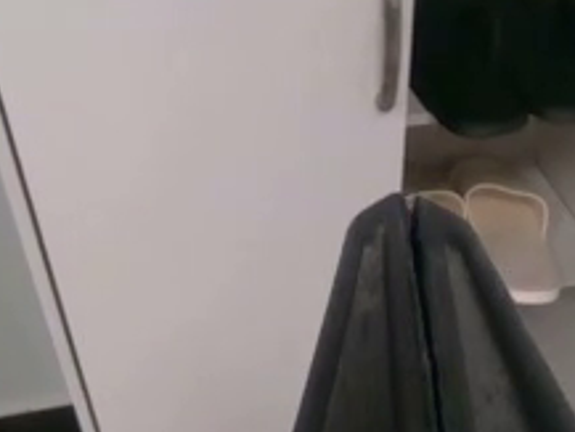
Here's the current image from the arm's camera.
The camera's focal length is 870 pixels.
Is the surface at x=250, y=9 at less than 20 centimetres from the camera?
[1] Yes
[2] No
2
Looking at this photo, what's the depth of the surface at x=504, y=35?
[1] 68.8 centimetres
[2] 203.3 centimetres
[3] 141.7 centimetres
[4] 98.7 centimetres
1
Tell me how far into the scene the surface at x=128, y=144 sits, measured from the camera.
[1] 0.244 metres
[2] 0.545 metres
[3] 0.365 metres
2
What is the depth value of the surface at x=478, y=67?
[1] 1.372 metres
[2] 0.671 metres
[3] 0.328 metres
2
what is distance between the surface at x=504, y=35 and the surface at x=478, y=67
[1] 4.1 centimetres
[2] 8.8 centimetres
1
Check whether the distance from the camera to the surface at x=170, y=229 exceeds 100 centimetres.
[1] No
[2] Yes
1
